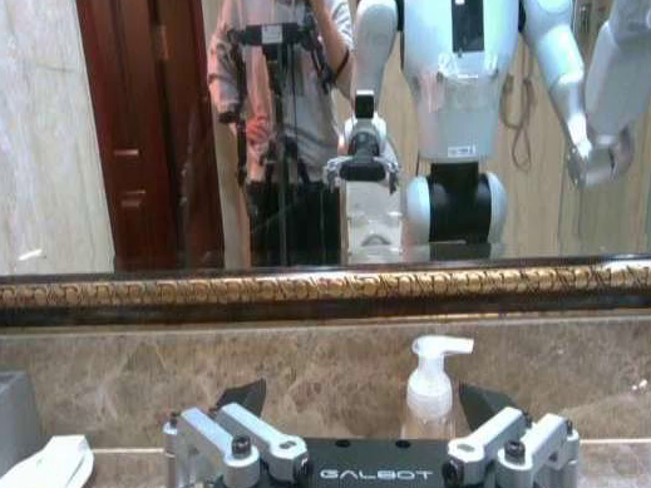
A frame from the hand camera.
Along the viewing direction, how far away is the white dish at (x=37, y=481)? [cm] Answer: 44.9 centimeters
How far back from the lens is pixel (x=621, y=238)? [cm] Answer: 200.6 centimeters
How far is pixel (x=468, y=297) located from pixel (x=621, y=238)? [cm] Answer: 206.7 centimeters
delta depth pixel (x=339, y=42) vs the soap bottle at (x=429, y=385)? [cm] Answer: 91.1 centimeters
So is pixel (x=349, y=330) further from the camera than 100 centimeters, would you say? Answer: No
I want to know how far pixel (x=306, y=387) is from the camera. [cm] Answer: 47.3 centimeters
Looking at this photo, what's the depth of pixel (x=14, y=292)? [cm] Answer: 47.9 centimeters
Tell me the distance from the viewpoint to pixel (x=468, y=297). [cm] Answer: 43.8 centimeters
